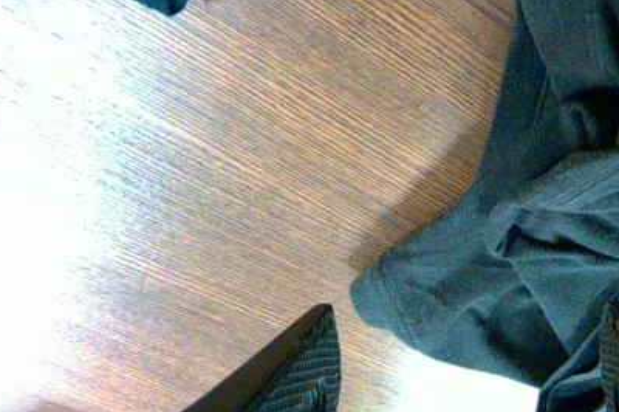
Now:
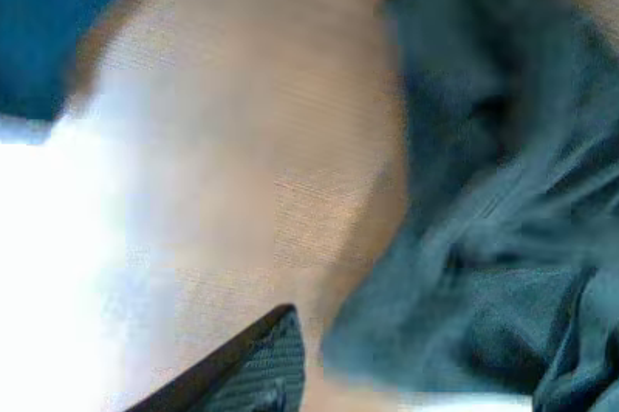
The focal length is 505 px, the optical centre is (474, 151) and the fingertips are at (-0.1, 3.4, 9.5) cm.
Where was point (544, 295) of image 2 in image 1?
[585, 287]
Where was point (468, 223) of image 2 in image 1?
[547, 202]
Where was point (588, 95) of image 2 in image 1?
out of view
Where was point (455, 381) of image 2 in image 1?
[474, 353]
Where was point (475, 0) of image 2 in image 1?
out of view
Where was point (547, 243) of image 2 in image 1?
[607, 240]
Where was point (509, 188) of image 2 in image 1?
[600, 178]
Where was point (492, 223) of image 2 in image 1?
[565, 208]
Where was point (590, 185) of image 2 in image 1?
out of view
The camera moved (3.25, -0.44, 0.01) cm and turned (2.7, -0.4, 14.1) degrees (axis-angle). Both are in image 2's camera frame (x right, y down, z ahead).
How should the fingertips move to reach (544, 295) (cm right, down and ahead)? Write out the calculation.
Same point in image 1: (585, 287)
Lens distortion: small
Corrected for the turn = (585, 287) rotated by (-2.7, 0.4, -14.1) degrees = (623, 281)
Shift in x = 623 - 544 = 79 px
Pixels from centre = 623 - 474 = 149 px
Depth = (focal length * move right - pixels from centre * move ahead) / shift = (505 * 3.25 - 149 * 0.01) / 79 = (1641.25 - 1.49) / 79 = 1639.76 / 79 = 20.8 cm
Right of the camera = (x - centre x) * depth / focal length = (544 - 474) * 20.8 / 505 = 2.9 cm
Down from the camera = (y - centre y) * depth / focal length = (295 - 151) * 20.8 / 505 = 5.9 cm
Offset = (right, down, depth) - fingertips = (2.9, 5.9, 20.8) - (-0.1, 3.4, 9.5) = (3.0, 2.5, 11.3) cm
Between the fingers? no
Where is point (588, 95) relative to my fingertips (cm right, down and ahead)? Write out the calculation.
Same point in image 1: out of view, so can't triangulate
Depth by eye ~ 16.6 cm
Right of the camera = (x - centre x) * depth / focal length = (588 - 474) * 16.6 / 505 = 3.7 cm
Down from the camera = (y - centre y) * depth / focal length = (95 - 151) * 16.6 / 505 = -1.8 cm
Offset = (right, down, depth) - fingertips = (3.7, -1.8, 16.6) - (-0.1, 3.4, 9.5) = (3.8, -5.2, 7.1) cm
Between the fingers? no
